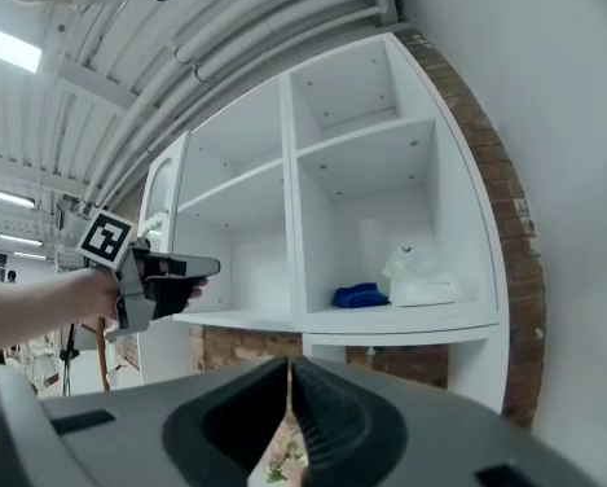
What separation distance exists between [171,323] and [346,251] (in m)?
0.75

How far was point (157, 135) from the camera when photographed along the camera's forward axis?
122.9 cm

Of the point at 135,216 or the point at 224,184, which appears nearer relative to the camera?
the point at 224,184

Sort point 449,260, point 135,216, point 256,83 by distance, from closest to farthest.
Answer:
1. point 449,260
2. point 256,83
3. point 135,216

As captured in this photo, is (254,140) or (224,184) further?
(254,140)

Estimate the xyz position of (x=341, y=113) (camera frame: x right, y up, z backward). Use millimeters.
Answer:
(127, 429, -588)

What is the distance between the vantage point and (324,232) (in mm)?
445

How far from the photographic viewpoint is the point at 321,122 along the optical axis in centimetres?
62.1

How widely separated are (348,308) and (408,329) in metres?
0.12

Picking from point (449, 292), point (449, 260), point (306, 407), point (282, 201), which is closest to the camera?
point (306, 407)

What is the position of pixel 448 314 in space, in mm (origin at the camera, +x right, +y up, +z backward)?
(192, -88, -217)

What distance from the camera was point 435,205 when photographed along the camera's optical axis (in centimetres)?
38.7

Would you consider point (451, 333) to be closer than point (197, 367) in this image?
Yes

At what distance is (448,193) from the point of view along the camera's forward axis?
0.30 meters

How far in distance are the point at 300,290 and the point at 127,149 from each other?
1968 millimetres

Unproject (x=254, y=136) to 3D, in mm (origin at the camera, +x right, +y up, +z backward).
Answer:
(-175, 397, -667)

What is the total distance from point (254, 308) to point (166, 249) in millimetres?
335

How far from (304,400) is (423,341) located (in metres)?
0.21

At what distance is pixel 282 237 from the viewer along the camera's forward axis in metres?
0.62

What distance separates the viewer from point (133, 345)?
1135 millimetres

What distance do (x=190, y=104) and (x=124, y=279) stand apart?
144.6 centimetres

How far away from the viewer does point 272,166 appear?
39.3cm

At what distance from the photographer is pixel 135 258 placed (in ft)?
0.65
